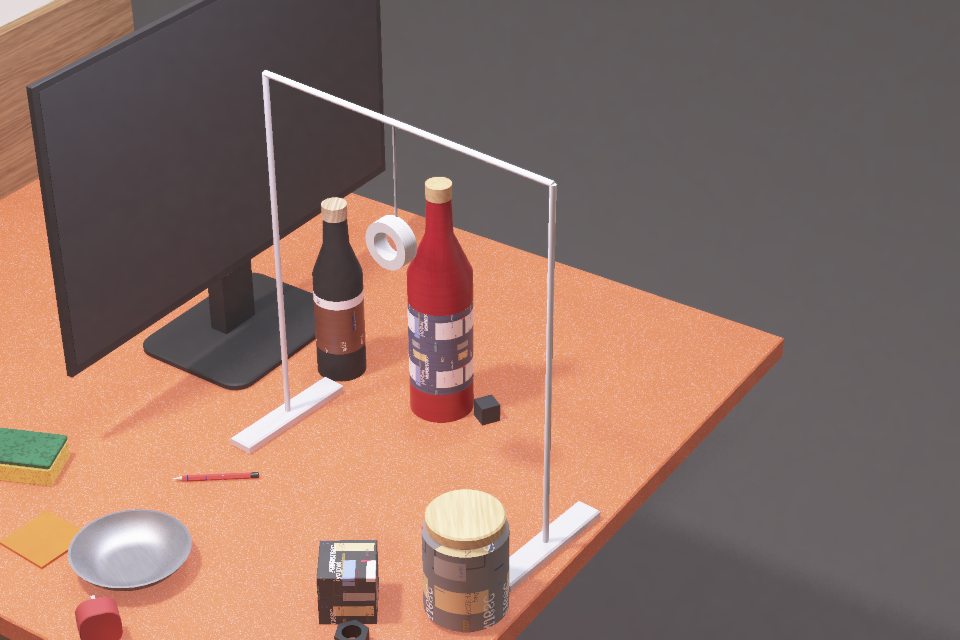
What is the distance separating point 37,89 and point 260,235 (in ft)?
1.523

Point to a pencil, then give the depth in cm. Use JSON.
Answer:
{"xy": [218, 476], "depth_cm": 222.5}

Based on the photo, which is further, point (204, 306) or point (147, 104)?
point (204, 306)

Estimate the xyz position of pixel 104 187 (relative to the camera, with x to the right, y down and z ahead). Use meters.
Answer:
(-0.413, -0.146, 2.166)

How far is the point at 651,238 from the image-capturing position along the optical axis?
4155 millimetres

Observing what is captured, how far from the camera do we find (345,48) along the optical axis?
2462 millimetres

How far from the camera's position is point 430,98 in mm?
4702

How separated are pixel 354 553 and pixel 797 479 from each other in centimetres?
159.5

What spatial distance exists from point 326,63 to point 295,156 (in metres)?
0.121

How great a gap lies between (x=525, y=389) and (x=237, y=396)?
34.6 cm

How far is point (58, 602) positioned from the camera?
2.056 meters

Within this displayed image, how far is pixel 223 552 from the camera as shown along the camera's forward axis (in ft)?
6.965

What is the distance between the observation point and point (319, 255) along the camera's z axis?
232.1 centimetres

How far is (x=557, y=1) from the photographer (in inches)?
203.56

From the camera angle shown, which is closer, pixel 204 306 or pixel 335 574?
pixel 335 574

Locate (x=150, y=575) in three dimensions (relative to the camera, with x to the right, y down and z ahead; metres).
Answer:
(-0.349, 0.270, 2.085)

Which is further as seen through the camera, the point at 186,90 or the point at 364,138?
the point at 364,138

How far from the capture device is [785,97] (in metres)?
4.703

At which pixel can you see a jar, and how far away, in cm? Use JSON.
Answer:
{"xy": [465, 560], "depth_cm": 195.6}
